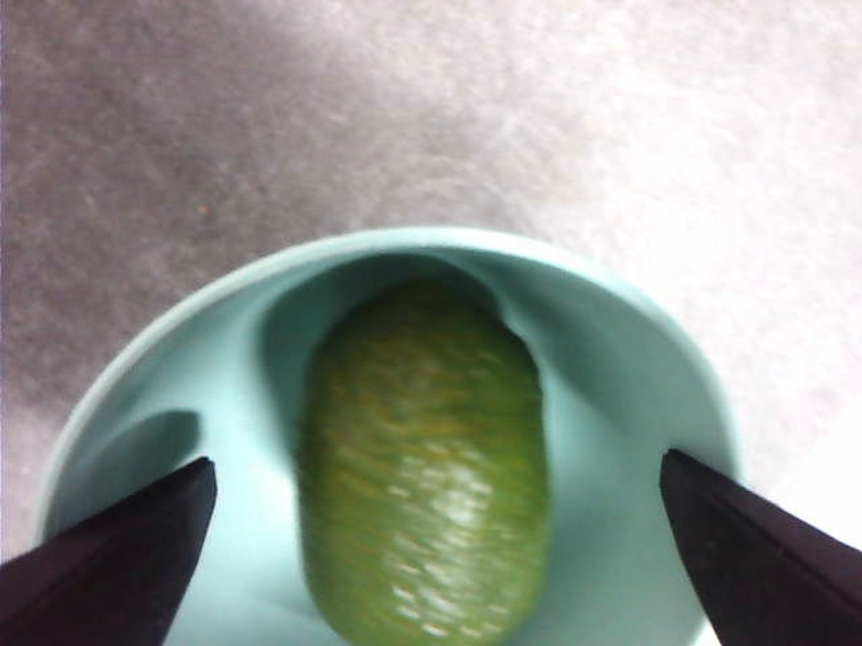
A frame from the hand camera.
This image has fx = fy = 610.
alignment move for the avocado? 0.4cm left and 0.9cm up
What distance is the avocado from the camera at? 11.1cm
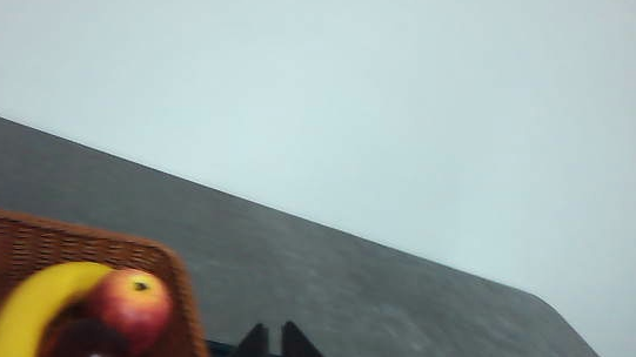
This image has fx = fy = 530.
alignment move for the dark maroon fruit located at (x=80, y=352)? 14.1cm left and 15.9cm down
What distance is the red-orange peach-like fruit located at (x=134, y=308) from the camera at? 43.4cm
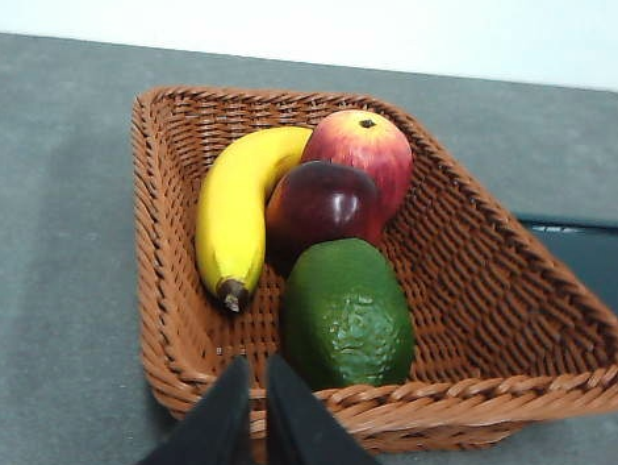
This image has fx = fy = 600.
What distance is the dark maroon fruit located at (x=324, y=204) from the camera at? 31.4cm
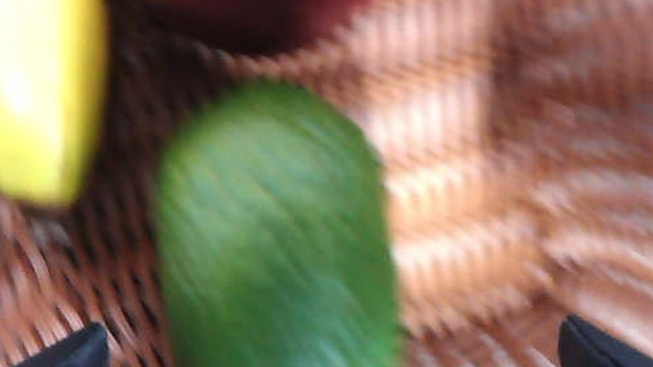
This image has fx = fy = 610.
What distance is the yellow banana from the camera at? 12.0cm
